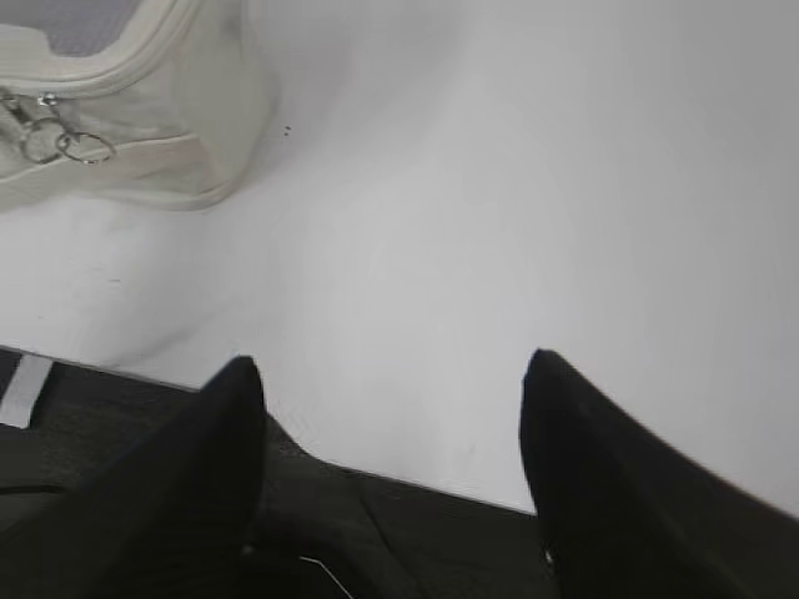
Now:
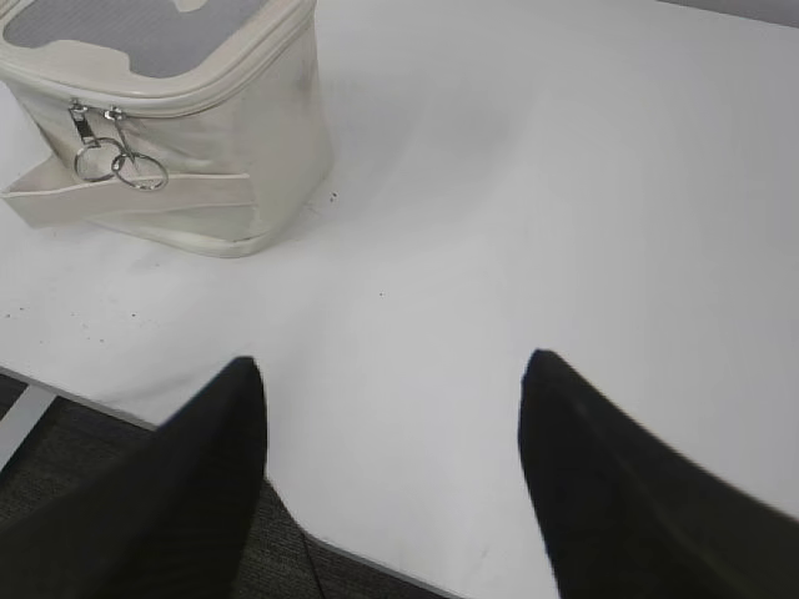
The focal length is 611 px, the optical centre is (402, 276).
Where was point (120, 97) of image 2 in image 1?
[50, 83]
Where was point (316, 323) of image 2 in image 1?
[291, 265]
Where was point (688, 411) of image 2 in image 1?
[644, 300]
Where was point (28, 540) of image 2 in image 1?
on the gripper
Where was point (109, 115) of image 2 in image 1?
[43, 101]
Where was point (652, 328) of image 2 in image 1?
[609, 225]
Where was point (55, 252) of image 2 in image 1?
[25, 227]
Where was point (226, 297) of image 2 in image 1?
[200, 250]
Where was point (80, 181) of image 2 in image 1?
[31, 164]
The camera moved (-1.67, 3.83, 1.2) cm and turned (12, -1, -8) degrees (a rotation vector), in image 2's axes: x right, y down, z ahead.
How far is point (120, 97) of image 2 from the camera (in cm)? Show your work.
In image 1: (50, 83)
Lens distortion: small
Without the rotation = (50, 83) rotated by (-12, 1, 8) degrees = (101, 175)
Disparity in y = 175 − 97 = 78 px
Pixels from centre = 175 − 276 = -101 px
Depth = (focal length × move down − pixels from centre × move ahead) ÷ disparity = (611 × 3.83 − (-101) × 1.2) ÷ 78 = (2340.13 − (-121.2)) ÷ 78 = 2461.33 ÷ 78 = 31.6 cm
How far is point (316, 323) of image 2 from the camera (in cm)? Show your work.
In image 1: (291, 265)
Lens distortion: small
Without the rotation = (291, 265) rotated by (-12, 1, 8) degrees = (294, 379)
Disparity in y = 379 − 323 = 56 px
Pixels from centre = 379 − 276 = 103 px
Depth = (focal length × move down − pixels from centre × move ahead) ÷ disparity = (611 × 3.83 − 103 × 1.2) ÷ 56 = (2340.13 − 123.6) ÷ 56 = 2216.53 ÷ 56 = 39.6 cm
